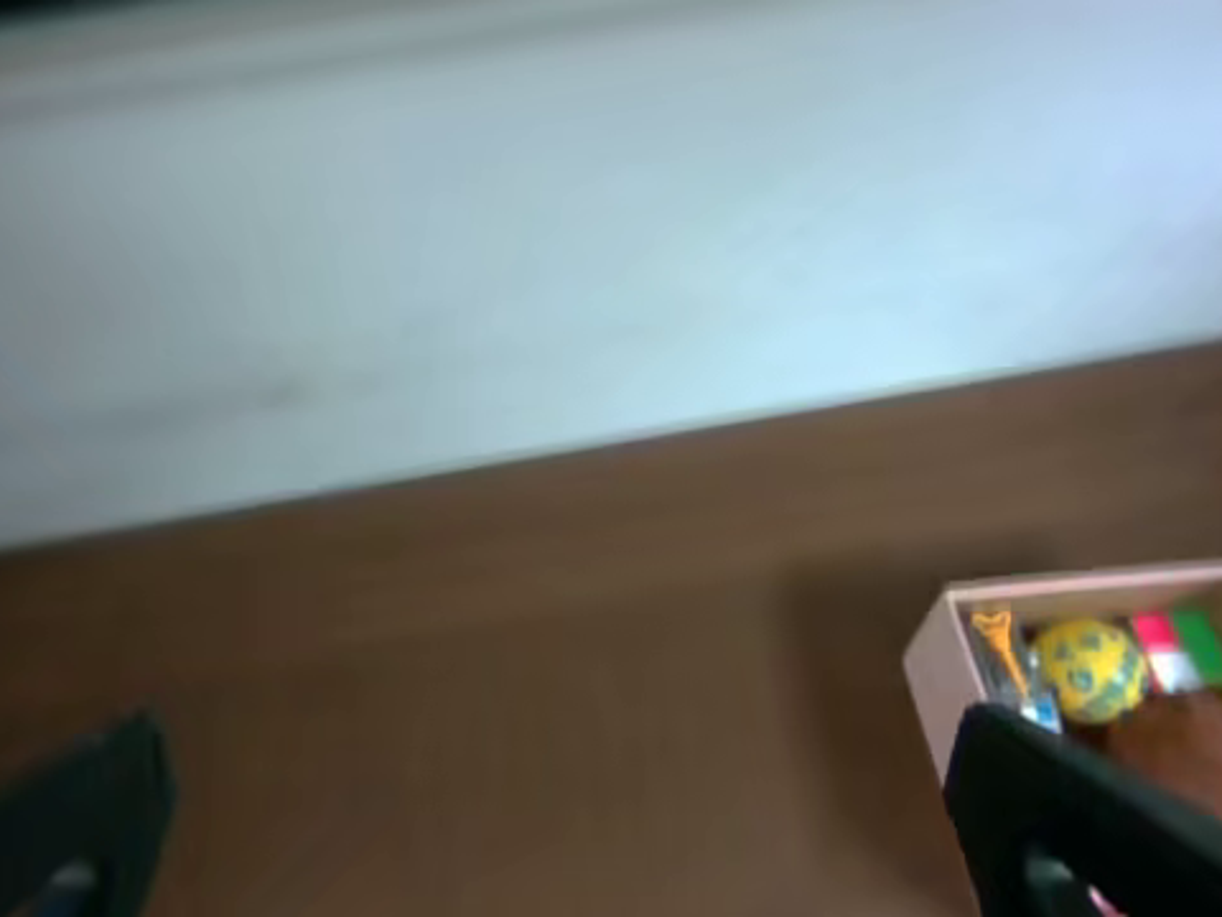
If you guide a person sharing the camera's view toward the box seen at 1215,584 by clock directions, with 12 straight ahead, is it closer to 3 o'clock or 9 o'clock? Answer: 3 o'clock
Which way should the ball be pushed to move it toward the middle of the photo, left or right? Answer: left
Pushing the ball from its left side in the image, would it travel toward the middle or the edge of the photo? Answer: the edge
